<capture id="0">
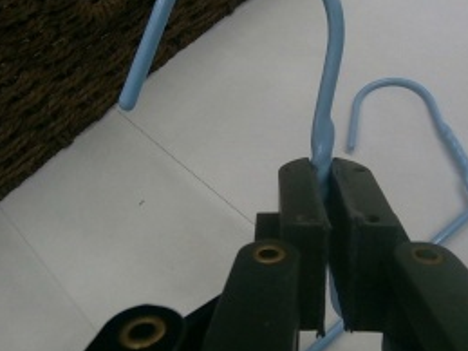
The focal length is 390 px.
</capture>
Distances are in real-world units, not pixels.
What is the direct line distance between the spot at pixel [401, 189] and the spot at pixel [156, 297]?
0.14 meters

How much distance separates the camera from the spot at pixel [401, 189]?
0.20 meters

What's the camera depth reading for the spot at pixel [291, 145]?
0.23 meters

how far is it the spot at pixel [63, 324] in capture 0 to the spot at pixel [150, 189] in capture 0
0.08 meters

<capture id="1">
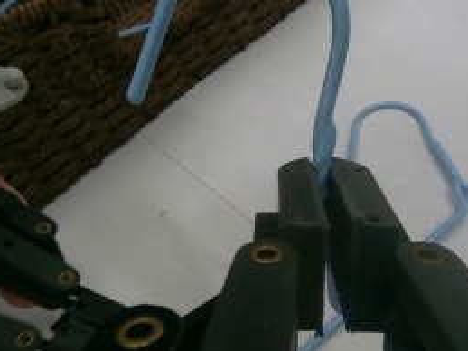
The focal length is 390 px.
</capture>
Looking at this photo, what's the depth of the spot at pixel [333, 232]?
0.09 meters

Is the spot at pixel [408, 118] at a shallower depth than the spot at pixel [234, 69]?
Yes

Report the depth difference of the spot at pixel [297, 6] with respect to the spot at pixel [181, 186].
0.08 meters

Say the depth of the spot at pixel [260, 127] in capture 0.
0.24 meters

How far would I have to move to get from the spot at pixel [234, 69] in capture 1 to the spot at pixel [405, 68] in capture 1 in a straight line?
0.14 meters

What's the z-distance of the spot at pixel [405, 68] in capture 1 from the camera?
0.28 meters

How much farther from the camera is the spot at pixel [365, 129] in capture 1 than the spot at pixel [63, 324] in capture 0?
0.05 meters

